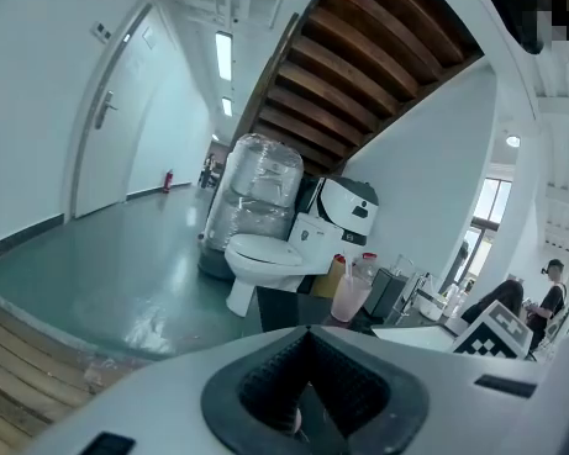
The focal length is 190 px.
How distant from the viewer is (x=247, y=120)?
76.43 inches

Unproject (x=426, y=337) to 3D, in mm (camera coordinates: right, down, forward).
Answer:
(436, 345, 427)

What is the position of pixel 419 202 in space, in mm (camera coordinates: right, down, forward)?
(1046, -205, 1235)

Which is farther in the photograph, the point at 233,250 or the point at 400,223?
the point at 400,223

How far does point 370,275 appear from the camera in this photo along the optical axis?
1315 mm

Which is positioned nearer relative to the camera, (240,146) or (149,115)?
(240,146)

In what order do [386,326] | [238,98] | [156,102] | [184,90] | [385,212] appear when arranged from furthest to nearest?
[238,98]
[184,90]
[156,102]
[385,212]
[386,326]

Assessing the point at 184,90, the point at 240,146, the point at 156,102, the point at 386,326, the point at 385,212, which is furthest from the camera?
the point at 184,90

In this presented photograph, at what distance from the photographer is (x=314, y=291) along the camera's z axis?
1320 millimetres

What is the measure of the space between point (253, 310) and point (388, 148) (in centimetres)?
202.2

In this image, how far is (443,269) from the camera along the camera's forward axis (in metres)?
0.946

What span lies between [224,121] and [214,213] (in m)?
3.572

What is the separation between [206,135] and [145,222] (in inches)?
126.13

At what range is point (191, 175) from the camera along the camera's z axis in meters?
4.248

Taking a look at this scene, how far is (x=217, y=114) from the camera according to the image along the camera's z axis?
4.082 metres

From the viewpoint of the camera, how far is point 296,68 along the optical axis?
1.394m

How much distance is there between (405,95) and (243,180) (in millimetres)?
1670

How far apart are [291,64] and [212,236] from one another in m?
1.615

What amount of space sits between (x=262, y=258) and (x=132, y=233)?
1407 millimetres

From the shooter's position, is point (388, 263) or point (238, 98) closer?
point (388, 263)

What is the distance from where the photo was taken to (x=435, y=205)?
110.2 cm

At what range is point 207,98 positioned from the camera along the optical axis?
3.559m

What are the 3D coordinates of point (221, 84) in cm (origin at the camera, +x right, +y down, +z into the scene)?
(-138.7, -301.2, 335.3)
